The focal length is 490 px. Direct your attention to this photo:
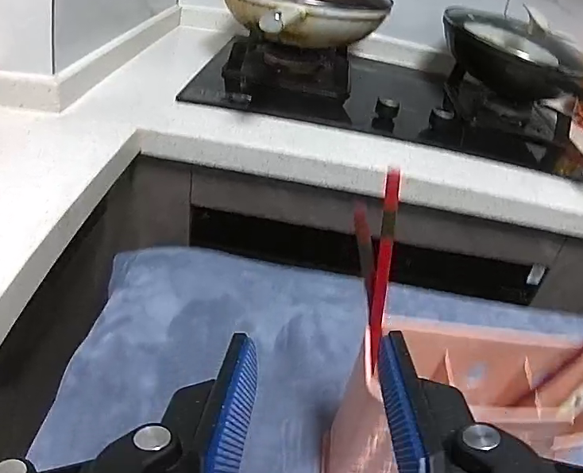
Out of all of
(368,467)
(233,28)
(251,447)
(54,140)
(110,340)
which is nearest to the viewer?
(368,467)

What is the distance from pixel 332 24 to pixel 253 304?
19.48 inches

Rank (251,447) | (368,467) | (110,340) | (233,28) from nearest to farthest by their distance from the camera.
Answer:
(368,467) → (251,447) → (110,340) → (233,28)

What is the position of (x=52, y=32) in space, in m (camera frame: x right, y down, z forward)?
(-0.341, -0.284, 0.589)

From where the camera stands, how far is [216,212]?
740 mm

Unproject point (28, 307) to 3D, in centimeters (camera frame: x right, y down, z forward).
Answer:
(-27.2, 7.5, 45.2)

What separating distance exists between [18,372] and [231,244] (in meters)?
0.406

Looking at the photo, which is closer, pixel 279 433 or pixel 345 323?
pixel 279 433

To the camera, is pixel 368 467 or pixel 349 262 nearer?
pixel 368 467

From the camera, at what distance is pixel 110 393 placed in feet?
1.268

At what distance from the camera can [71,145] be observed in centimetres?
58.4

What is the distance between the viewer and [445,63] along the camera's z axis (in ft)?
3.591

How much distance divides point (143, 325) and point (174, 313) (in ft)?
0.112

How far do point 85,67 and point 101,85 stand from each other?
2.51 inches

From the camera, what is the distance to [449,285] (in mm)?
783

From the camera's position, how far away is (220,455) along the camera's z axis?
0.082 metres

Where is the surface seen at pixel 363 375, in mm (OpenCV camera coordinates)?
(41, 82, 275)

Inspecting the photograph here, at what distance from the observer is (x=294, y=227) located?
2.427ft

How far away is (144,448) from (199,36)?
3.675ft

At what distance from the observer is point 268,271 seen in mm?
541

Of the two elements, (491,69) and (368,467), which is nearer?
(368,467)

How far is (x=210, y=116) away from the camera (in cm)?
71.0

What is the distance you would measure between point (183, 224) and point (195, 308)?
30.3 cm
